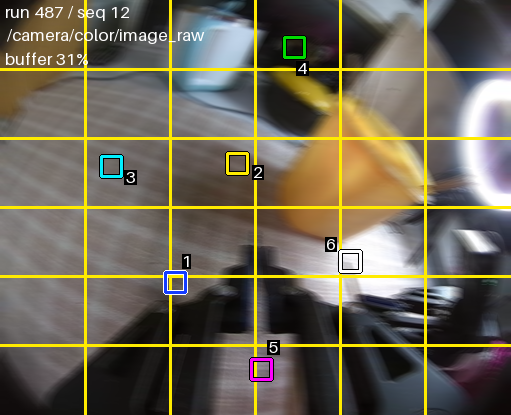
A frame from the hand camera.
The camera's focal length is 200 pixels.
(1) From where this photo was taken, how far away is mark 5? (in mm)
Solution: 126mm
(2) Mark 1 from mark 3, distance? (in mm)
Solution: 136mm
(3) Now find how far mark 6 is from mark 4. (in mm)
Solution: 499mm
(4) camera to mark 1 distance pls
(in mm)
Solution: 141mm
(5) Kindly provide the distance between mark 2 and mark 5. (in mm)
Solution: 229mm
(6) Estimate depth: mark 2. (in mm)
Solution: 243mm
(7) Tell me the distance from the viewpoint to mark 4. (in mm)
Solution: 385mm
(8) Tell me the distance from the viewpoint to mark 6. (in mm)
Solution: 241mm
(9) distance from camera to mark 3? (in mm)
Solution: 164mm
